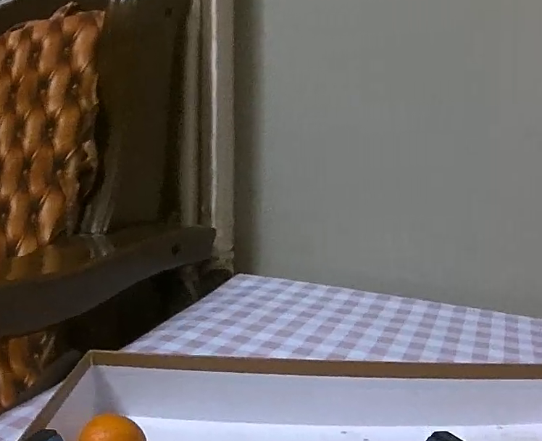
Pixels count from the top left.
1. Give me the depth of the spot at <59, 125>.
Maybe 57.4 cm.
2. Next: depth of the spot at <337, 288> minus depth of the spot at <106, 263>.
I'd say 14.8 cm.
3. What distance separates the spot at <483, 130> from the camera?
The depth is 57.5 cm.
4. Which is further off, the spot at <448, 176> or the spot at <416, 404>?
The spot at <448, 176>, by depth.
5. Where along the depth axis is the spot at <453, 64>, counting from the camera?
I'd say 58.0 cm.
